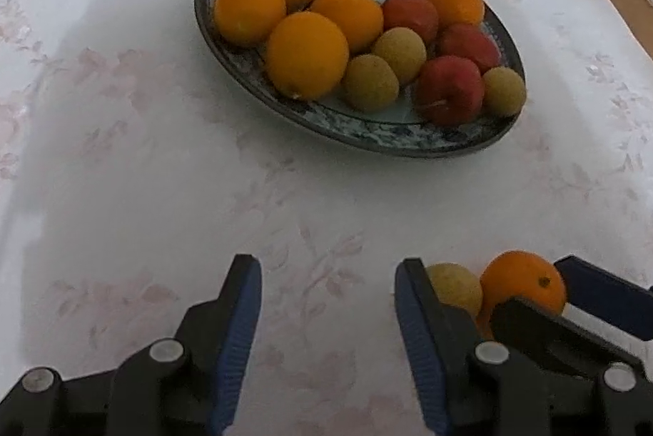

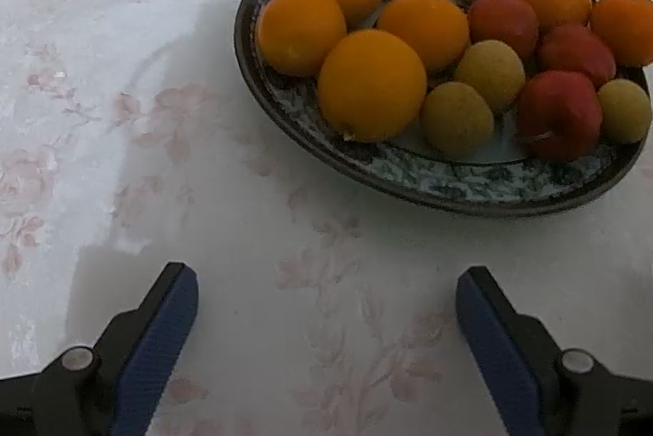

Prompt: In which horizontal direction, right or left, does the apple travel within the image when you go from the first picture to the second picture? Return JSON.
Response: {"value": "right"}

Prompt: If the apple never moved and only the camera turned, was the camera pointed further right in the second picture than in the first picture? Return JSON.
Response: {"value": "no"}

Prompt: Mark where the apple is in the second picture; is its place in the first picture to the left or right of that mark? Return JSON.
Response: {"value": "left"}

